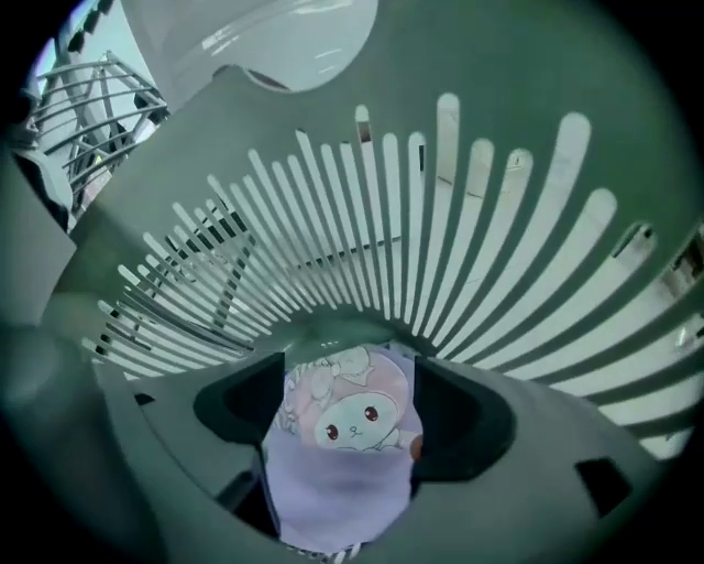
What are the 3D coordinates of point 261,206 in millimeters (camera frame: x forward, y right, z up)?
(243, -145, 119)

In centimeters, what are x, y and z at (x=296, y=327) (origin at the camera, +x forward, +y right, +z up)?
(25.2, -8.3, -7.8)

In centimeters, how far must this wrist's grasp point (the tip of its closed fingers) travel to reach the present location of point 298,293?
13.2

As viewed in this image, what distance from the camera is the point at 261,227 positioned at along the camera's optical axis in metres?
0.276

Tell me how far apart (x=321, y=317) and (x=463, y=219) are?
1.226ft

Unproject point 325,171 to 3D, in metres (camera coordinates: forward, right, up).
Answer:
(0.095, -0.015, 0.068)

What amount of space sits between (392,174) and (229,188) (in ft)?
0.728

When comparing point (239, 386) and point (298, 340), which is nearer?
point (239, 386)

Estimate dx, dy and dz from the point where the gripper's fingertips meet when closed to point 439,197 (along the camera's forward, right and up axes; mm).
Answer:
(284, 251, 271)

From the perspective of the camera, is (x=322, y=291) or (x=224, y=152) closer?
(x=224, y=152)

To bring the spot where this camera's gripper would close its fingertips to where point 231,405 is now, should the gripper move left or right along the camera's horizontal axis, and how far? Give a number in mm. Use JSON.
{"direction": "left", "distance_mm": 33}

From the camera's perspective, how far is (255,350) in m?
0.234

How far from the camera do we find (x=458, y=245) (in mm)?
296

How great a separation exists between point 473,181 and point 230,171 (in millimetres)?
497

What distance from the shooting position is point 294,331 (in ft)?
0.828

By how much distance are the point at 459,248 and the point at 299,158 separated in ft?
1.054

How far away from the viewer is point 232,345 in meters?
0.206

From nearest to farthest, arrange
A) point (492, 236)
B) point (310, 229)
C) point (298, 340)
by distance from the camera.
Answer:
1. point (310, 229)
2. point (298, 340)
3. point (492, 236)

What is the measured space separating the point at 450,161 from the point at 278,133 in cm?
47.6

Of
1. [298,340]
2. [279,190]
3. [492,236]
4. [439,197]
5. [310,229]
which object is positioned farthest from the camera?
[439,197]

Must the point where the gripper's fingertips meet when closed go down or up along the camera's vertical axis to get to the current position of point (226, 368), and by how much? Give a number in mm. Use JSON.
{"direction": "up", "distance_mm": 17}

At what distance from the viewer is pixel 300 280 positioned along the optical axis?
203mm

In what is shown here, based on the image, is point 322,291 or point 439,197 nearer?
point 322,291

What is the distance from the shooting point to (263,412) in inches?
2.37

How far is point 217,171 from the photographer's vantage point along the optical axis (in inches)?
3.87

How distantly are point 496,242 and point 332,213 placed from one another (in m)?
0.352

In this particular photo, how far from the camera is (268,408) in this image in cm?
6.5
